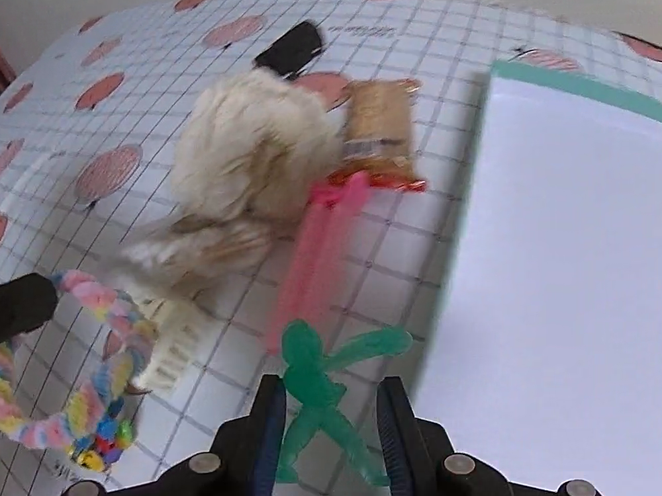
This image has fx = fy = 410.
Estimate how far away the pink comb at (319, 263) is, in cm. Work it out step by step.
Physical size: about 2.5 cm
Opposite edges: (293, 255), (339, 269)
Size in pixels = sqrt((339 - 293)^2 + (269 - 255)^2) = 48 px
Distance = focal length * physical size / size in pixels = 410 * 2.5 / 48 = 21.4 cm
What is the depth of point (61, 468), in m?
0.19
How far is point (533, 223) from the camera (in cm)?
20.6
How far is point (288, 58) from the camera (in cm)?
30.4
